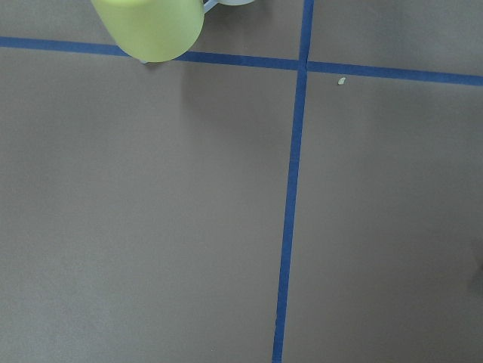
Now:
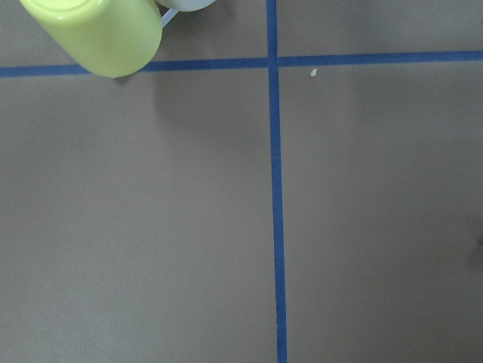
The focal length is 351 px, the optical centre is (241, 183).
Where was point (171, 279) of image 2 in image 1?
[178, 269]
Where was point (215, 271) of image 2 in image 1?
[222, 266]
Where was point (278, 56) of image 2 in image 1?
[309, 60]
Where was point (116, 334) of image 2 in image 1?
[117, 318]
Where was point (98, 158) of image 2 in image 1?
[119, 141]
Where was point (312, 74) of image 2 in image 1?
[339, 82]
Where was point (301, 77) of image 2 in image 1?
[329, 84]
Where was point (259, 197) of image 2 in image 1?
[274, 197]
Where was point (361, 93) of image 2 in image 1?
[385, 106]
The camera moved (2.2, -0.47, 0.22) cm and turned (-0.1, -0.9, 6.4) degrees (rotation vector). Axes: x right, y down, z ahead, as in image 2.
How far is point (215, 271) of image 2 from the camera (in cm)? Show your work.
Same point in image 1: (222, 266)
Lens distortion: small
With the camera's turn undone = (222, 266) rotated by (0.1, 0.9, -6.4) degrees = (237, 267)
Disparity in x = 237 - 215 = 22 px
Pixels from centre = 237 - 241 = -4 px
Depth = (focal length * move right - pixels from centre * move ahead) / disparity = (351 * 2.2 - (-4) * 0.22) / 22 = (772.2 - (-0.88)) / 22 = 773.08 / 22 = 35.1 cm
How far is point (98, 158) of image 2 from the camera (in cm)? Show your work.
Same point in image 1: (119, 141)
Lens distortion: small
With the camera's turn undone = (119, 141) rotated by (0.1, 0.9, -6.4) degrees = (121, 154)
Disparity in x = 121 - 98 = 23 px
Pixels from centre = 121 - 241 = -120 px
Depth = (focal length * move right - pixels from centre * move ahead) / disparity = (351 * 2.2 - (-120) * 0.22) / 23 = (772.2 - (-26.4)) / 23 = 798.6 / 23 = 34.7 cm
